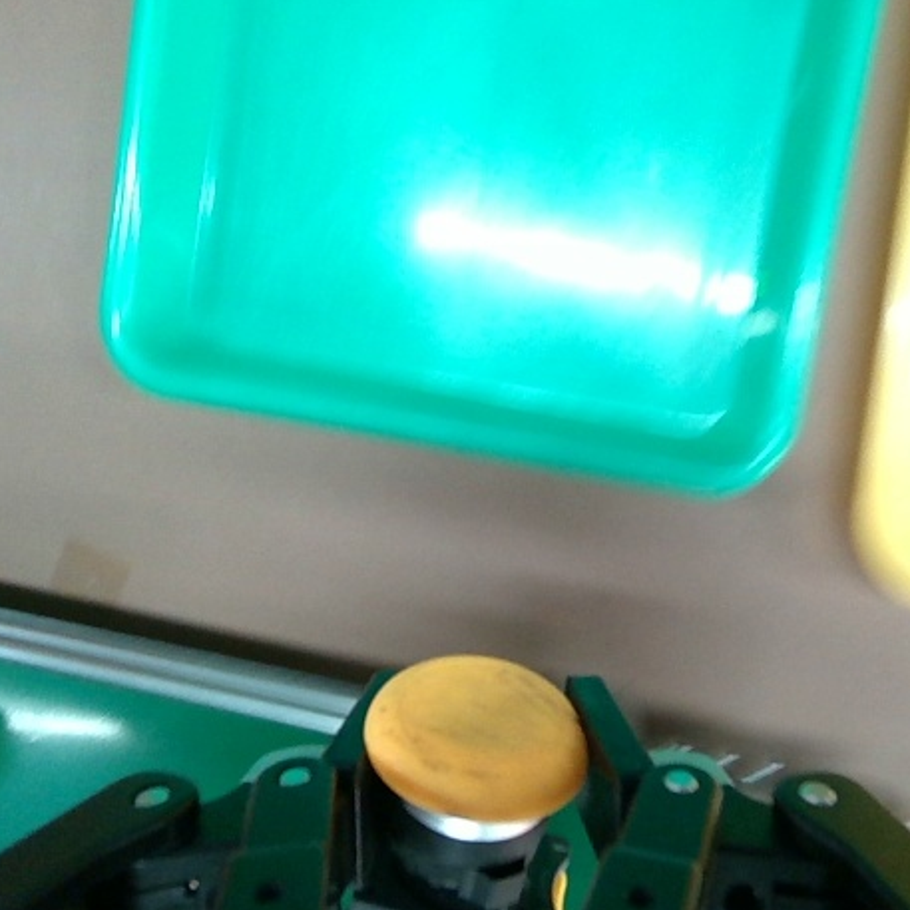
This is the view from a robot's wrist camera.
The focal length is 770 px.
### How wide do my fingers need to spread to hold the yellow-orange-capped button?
about 0.036 metres

